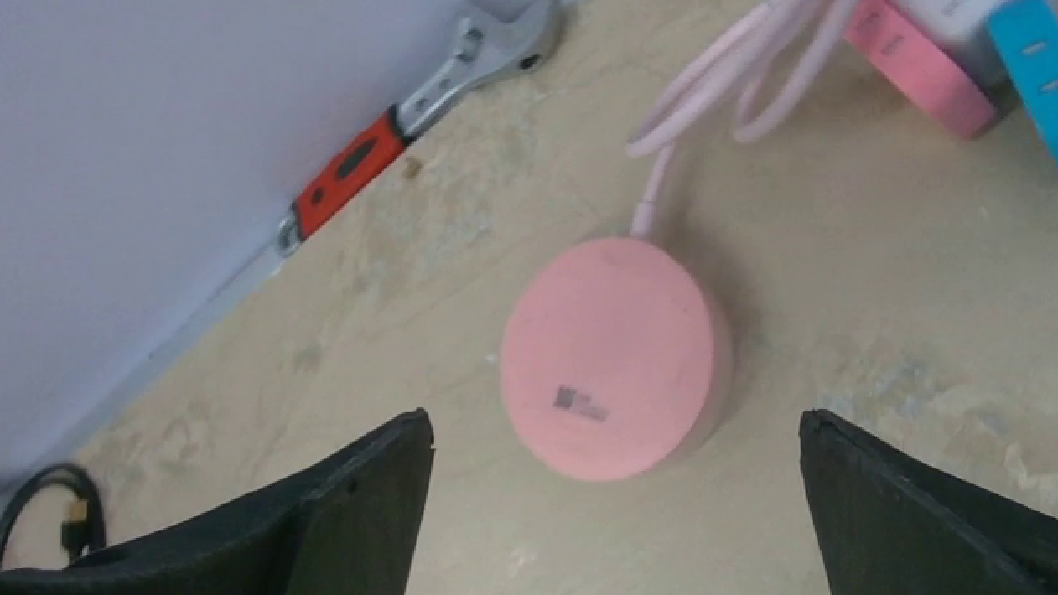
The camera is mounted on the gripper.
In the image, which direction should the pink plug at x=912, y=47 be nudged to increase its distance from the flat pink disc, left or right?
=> right
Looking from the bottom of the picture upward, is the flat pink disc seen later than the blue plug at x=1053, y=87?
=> no
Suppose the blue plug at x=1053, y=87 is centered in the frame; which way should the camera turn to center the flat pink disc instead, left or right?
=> left
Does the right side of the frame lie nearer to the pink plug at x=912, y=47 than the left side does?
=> yes
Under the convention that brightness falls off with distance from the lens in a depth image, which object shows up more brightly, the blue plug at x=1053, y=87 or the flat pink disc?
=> the blue plug
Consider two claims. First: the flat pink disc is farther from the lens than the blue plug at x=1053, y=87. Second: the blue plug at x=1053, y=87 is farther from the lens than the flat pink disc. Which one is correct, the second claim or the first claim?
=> the first claim
